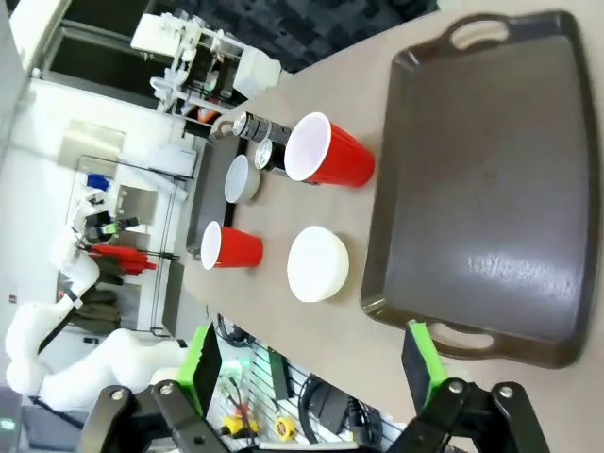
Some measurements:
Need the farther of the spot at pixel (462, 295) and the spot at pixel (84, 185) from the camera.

the spot at pixel (84, 185)

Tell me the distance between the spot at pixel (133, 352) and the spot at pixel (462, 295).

817 millimetres

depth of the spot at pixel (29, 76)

2772 millimetres

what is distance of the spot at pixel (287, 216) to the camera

654 millimetres

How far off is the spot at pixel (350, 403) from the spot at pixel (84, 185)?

3893 millimetres

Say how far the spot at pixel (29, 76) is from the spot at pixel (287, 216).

4283 millimetres

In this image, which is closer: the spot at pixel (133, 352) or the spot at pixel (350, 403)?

the spot at pixel (350, 403)

